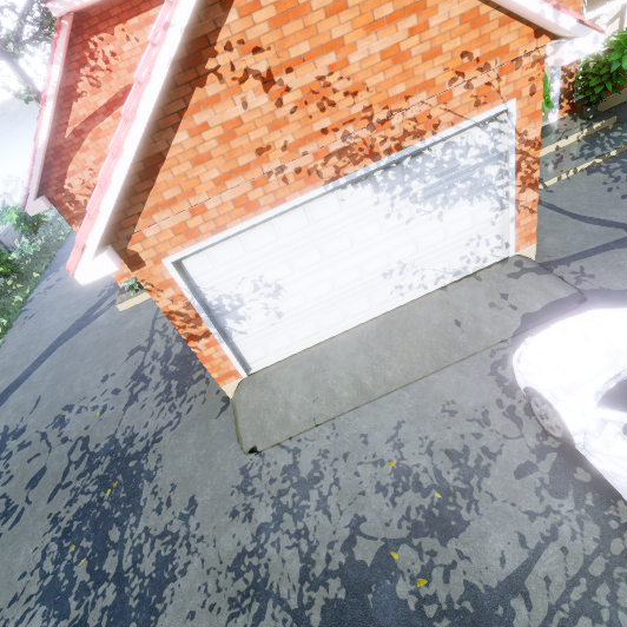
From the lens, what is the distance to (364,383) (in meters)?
5.95

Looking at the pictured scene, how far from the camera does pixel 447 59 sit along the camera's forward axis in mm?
4563

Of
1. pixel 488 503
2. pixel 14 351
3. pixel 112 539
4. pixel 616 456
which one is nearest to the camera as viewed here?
pixel 616 456

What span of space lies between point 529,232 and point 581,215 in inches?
70.7

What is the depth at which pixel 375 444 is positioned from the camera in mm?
5249

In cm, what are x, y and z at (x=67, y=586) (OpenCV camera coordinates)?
(-339, 375, 513)

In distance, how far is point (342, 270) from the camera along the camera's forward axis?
5.99 m

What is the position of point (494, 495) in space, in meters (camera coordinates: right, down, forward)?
(2.04, 2.06, 4.36)

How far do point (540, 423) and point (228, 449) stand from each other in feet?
14.4

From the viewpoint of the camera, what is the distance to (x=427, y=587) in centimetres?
394

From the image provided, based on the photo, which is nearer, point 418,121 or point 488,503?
point 488,503

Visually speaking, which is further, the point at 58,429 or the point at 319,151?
the point at 58,429

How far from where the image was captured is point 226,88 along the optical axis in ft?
13.4

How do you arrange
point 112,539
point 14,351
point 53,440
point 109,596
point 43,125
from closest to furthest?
point 109,596, point 112,539, point 53,440, point 43,125, point 14,351

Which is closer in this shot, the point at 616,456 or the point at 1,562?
the point at 616,456

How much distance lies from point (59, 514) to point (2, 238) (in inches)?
705

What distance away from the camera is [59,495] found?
636cm

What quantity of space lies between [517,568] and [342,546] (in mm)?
1808

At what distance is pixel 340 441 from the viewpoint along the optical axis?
17.9 feet

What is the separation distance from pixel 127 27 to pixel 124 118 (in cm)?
625

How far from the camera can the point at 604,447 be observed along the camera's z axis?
371 centimetres

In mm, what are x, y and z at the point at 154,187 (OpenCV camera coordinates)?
(-1907, -1506, 4444)

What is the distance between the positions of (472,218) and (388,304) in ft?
6.30
